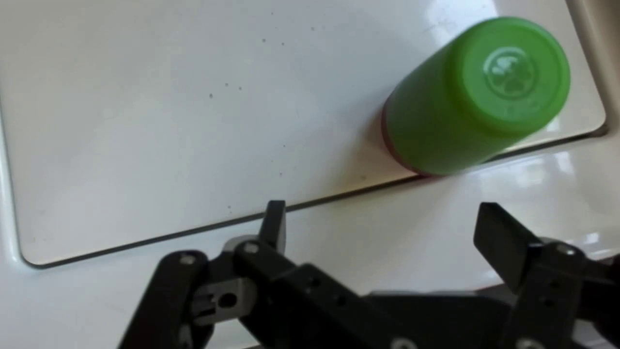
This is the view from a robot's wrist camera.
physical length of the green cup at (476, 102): 0.113 metres
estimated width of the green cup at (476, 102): 0.056 metres
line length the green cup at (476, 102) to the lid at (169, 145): 0.202 metres
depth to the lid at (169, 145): 0.256 metres
